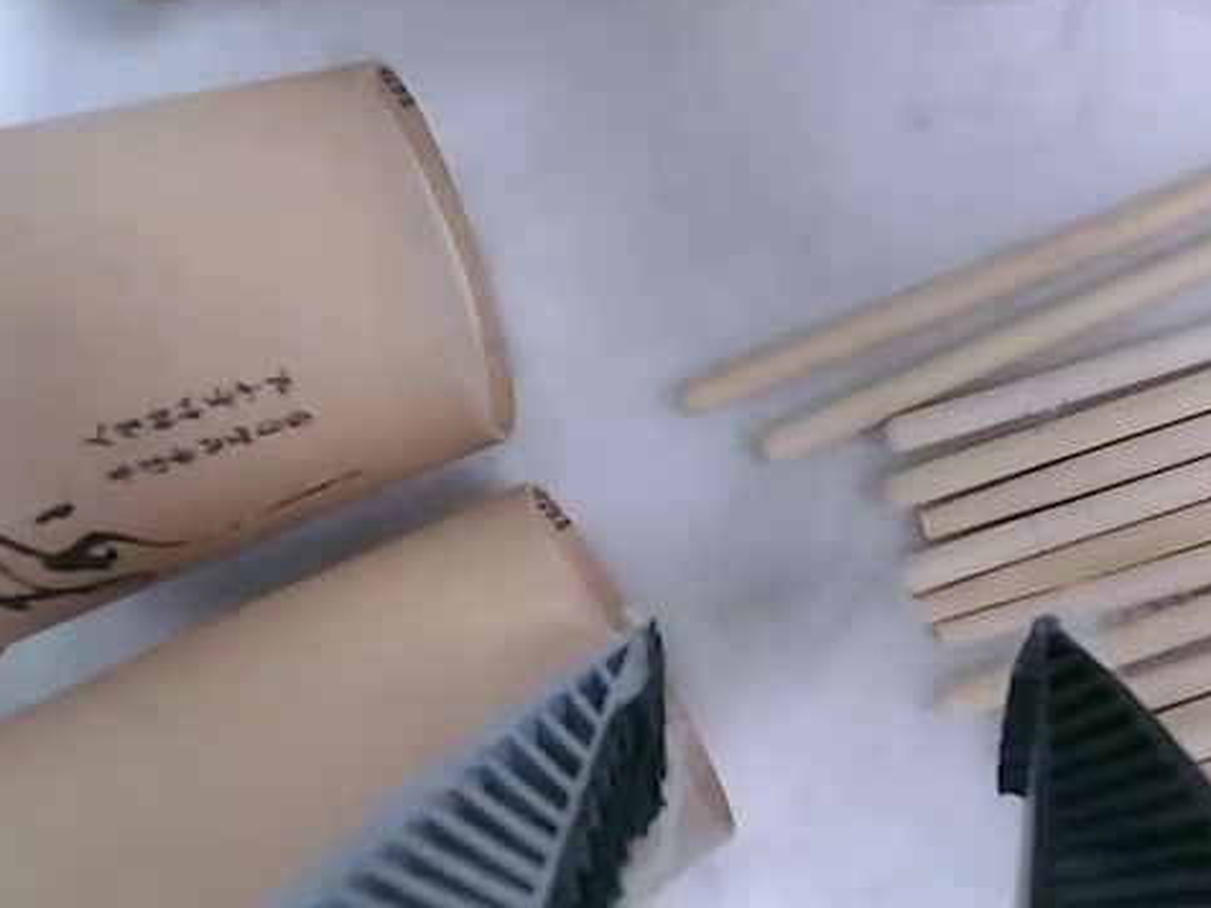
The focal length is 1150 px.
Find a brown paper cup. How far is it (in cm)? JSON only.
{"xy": [205, 320], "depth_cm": 14.5}
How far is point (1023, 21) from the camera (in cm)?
18.2
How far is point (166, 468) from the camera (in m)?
0.148
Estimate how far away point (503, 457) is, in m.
0.194
